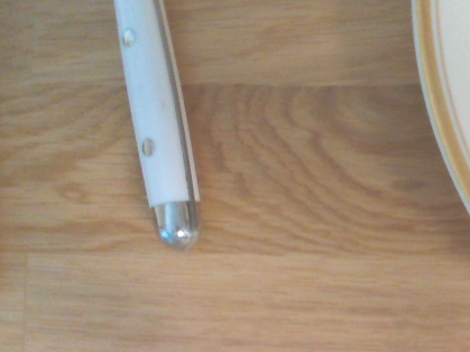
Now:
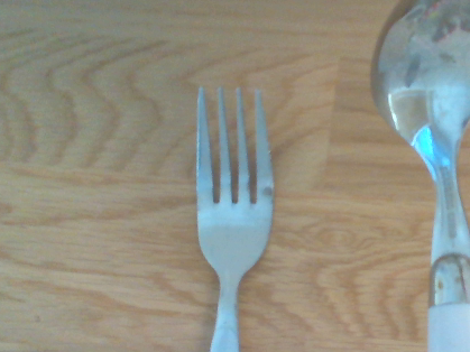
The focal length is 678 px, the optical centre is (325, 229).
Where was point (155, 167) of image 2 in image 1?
out of view
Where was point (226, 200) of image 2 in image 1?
out of view
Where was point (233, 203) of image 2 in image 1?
out of view
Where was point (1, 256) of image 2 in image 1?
out of view
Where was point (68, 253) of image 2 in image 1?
out of view
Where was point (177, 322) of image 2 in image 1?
out of view
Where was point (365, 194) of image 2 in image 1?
out of view
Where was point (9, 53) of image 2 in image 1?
out of view
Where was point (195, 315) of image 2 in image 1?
out of view
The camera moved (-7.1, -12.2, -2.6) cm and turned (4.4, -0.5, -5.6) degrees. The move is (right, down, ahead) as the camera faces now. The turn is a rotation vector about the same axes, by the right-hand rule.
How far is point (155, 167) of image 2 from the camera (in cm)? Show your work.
Same point in image 1: out of view, so can't triangulate
Depth by eye ≈ 25.3 cm
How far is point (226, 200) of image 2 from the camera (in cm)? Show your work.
Same point in image 1: out of view, so can't triangulate
Depth by eye ≈ 24.5 cm
